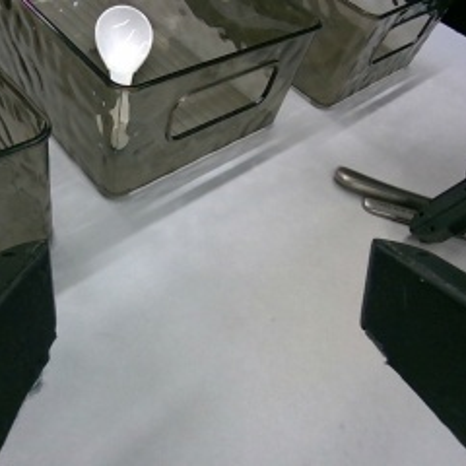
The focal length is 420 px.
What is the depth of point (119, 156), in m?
0.215
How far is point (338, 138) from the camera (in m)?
0.317
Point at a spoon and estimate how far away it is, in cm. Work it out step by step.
Pixel: (123, 32)
Edge pixels: (98, 45), (150, 45)
Apparent span = 150 - 98 = 52 px
Physical span ≈ 3.8 cm
Distance from the camera = focal length · physical span / apparent span = 420 · 3.8 / 52 = 30.7 cm
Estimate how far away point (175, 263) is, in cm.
22.6
